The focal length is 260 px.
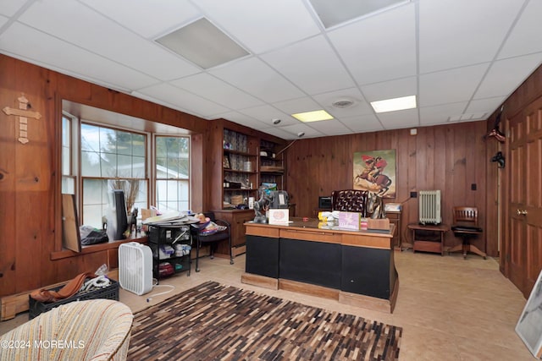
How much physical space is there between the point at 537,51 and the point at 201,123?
4473 millimetres

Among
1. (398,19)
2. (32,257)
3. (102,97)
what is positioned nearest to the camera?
(398,19)

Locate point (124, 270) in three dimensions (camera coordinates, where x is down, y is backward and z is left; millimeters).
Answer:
(1129, -3299, 1836)

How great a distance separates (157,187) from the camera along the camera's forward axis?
4.72 metres

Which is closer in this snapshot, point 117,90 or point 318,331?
point 318,331

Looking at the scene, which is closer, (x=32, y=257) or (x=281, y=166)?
(x=32, y=257)

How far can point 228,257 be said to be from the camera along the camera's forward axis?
475 cm

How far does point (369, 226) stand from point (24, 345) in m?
2.76

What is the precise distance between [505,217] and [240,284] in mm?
3872

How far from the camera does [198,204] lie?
16.1 feet

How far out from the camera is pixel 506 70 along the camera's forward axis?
9.23 feet

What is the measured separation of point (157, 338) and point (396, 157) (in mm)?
5440

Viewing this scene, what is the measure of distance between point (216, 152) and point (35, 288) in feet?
10.2

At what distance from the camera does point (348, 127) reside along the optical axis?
5578 mm

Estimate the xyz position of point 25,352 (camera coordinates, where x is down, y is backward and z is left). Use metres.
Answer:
(0.68, -1.04, 0.97)

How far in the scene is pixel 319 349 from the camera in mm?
2076

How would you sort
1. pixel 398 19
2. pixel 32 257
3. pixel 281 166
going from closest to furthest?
pixel 398 19 → pixel 32 257 → pixel 281 166

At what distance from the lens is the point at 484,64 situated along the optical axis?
2.68 metres

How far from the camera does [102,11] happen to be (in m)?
1.91

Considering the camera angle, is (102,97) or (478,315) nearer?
(478,315)

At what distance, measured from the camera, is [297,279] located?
3176mm

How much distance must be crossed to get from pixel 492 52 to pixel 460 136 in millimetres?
3236

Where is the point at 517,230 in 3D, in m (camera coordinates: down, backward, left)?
(0.63, -3.31, -3.11)
